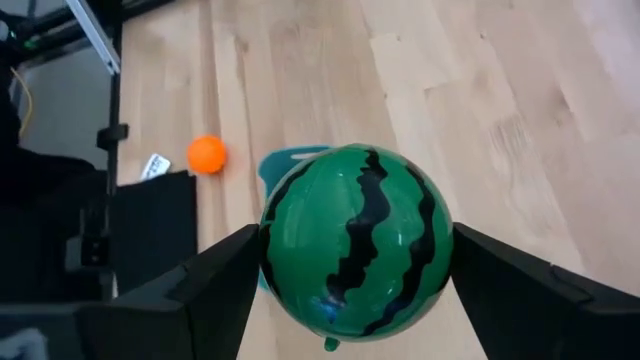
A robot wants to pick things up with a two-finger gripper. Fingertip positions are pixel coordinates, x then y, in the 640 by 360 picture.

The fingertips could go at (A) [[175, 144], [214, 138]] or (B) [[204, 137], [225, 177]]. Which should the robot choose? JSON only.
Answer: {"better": "B", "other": "finger_hits_object"}

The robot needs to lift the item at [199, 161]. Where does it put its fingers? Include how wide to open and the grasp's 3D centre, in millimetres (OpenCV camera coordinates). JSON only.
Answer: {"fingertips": [[198, 181], [225, 135]], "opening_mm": 72, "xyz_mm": [-150, -32, 443]}

